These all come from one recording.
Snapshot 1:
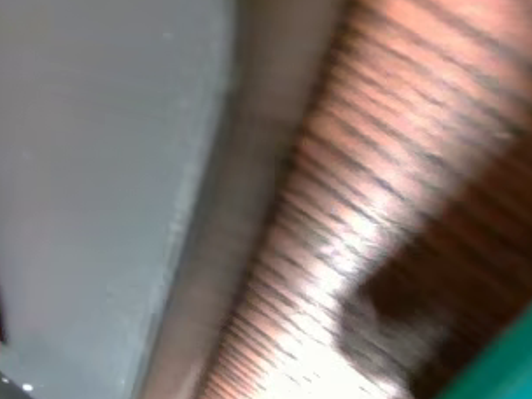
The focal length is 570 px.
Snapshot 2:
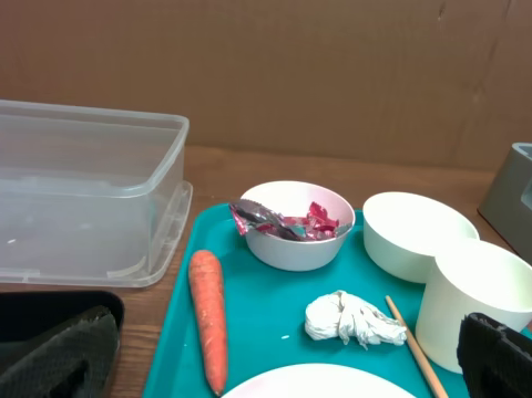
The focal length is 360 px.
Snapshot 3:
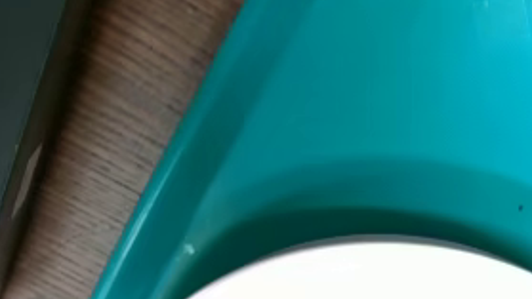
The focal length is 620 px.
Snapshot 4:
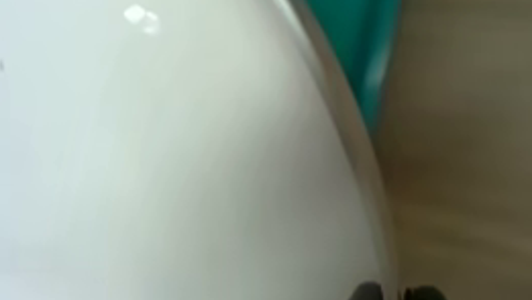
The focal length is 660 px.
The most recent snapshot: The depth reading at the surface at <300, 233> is 125 millimetres.
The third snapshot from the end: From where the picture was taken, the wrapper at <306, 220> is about 344 millimetres away.
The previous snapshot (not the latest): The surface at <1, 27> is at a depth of 189 millimetres.
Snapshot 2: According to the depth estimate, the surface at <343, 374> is 234 millimetres from the camera.
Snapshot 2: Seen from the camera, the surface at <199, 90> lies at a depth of 573 millimetres.
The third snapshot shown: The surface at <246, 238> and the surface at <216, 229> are 10 millimetres apart.
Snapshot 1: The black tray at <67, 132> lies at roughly 113 millimetres from the camera.
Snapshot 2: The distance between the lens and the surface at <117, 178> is 465 millimetres.
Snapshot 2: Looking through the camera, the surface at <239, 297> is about 320 millimetres away.
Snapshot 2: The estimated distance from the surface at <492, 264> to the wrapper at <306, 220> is 160 millimetres.
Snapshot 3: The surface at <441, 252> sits 167 millimetres from the camera.
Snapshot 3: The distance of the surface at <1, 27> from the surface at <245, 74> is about 75 millimetres.
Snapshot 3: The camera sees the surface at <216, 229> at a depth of 202 millimetres.
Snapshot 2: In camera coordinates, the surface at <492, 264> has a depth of 263 millimetres.
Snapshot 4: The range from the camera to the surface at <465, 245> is 266 millimetres.
